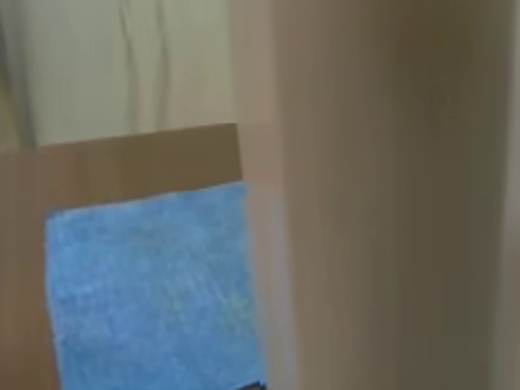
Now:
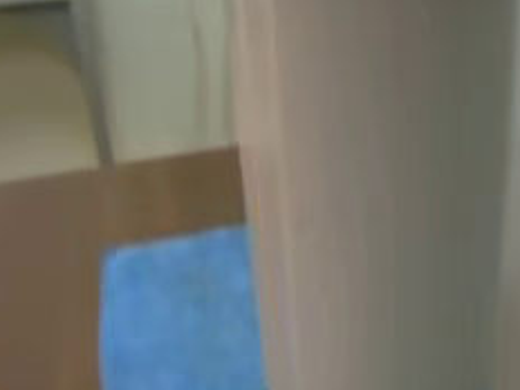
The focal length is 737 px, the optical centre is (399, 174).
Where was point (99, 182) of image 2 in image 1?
[28, 160]
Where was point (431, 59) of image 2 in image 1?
moved
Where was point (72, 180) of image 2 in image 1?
[7, 157]
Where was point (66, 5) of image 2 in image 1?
out of view
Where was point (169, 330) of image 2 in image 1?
[122, 277]
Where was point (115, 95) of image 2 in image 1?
[45, 104]
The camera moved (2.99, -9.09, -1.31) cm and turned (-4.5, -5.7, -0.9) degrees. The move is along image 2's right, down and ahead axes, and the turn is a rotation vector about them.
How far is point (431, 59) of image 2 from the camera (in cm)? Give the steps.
Match in image 1: it moved, so can't triangulate
Depth by eye ≈ 5.5 cm
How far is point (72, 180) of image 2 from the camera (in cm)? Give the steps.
Match in image 1: (7, 157)
Lens distortion: small
Corrected for the turn = (7, 157) rotated by (4.5, 5.7, 0.9) degrees = (96, 96)
Shift in y = 96 - 180 = -84 px
Pixels from centre = 96 - 174 = -78 px
Depth = (focal length * move down - pixels from centre * move ahead) / shift = (737 * (-9.09) - (-78) * (-1.31)) / (-84) = (-6699.33 - 102.18) / (-84) = -6801.51 / (-84) = 81.0 cm
